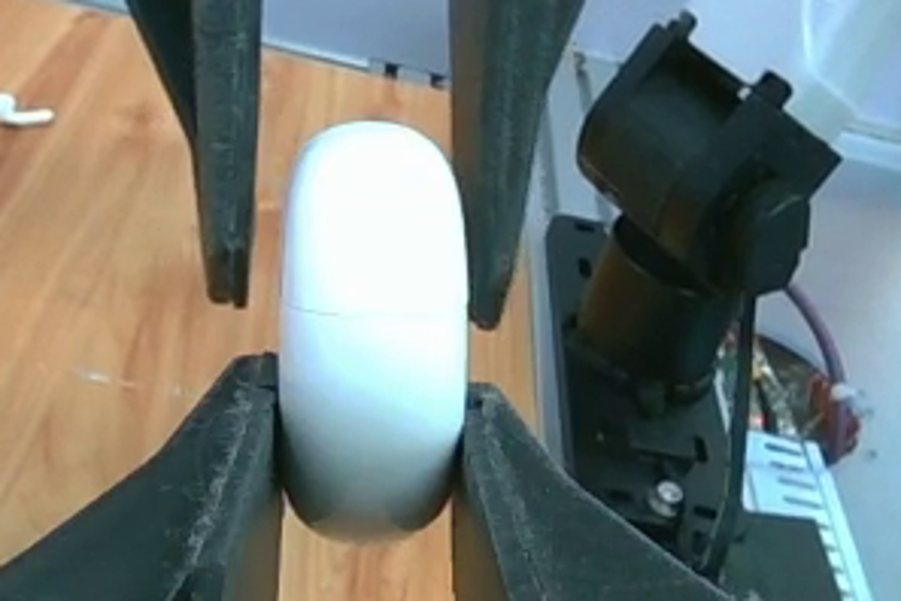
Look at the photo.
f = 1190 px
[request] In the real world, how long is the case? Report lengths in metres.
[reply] 0.045
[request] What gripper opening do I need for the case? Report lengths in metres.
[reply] 0.019
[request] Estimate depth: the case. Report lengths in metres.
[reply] 0.118
